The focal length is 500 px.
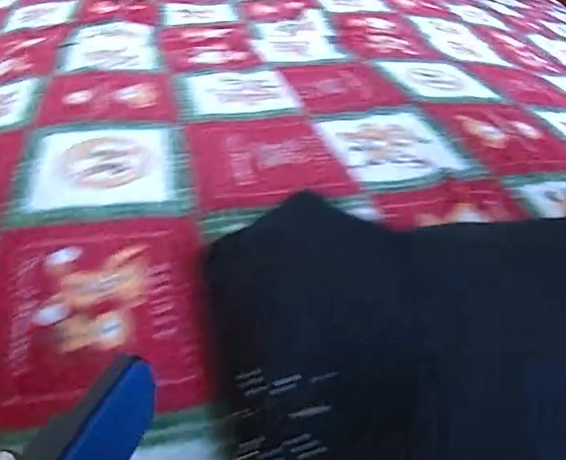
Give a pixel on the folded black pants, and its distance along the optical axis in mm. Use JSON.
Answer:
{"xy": [493, 393], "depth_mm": 145}

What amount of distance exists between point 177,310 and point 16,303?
67mm

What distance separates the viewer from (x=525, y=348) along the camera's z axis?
0.159m

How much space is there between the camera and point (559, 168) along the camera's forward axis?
288mm

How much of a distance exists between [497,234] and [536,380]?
8.1 cm

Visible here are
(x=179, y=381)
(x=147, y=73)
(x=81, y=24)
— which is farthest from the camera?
(x=81, y=24)

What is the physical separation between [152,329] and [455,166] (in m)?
0.196

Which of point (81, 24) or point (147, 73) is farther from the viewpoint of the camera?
point (81, 24)

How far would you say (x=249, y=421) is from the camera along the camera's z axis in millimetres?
143

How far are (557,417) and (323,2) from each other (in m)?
0.566

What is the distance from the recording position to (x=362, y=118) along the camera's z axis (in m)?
0.327

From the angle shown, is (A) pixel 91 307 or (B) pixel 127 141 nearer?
(A) pixel 91 307

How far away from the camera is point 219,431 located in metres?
0.153

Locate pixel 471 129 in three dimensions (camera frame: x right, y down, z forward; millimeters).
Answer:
(129, -69, 318)

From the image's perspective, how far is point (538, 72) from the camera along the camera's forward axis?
18.41 inches

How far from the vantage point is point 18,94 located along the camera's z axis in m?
0.314

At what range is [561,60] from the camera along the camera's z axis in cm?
53.3

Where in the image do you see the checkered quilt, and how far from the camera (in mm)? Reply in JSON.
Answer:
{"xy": [291, 86], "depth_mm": 368}

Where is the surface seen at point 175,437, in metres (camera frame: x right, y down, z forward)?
(-0.037, 0.067, 0.150)
